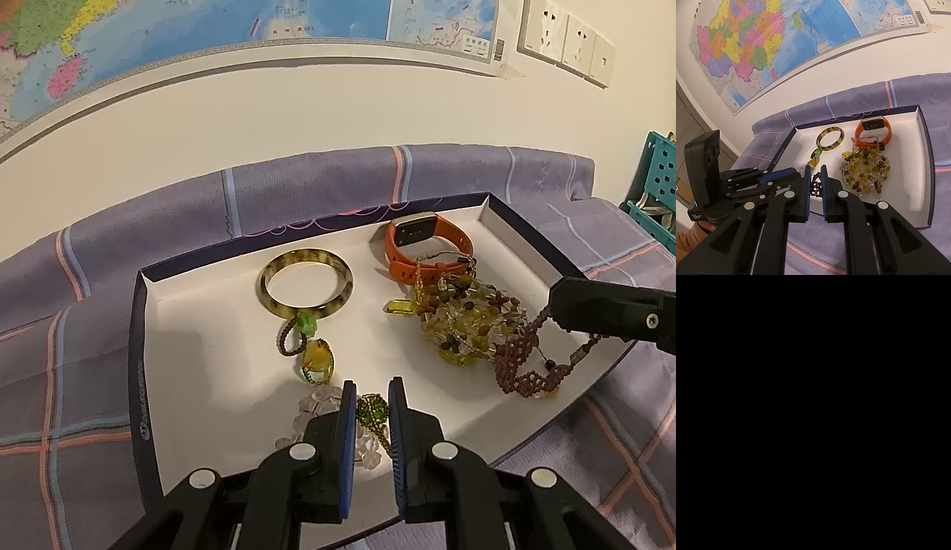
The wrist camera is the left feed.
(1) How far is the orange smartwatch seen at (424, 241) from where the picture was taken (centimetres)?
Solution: 25.5cm
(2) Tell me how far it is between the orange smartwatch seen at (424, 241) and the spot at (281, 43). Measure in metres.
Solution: 0.209m
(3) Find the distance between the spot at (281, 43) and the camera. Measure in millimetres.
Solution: 217mm
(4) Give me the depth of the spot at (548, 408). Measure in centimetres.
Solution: 14.8cm
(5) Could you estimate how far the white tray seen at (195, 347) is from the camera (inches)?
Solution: 7.2in
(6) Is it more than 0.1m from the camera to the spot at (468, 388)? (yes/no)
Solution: Yes
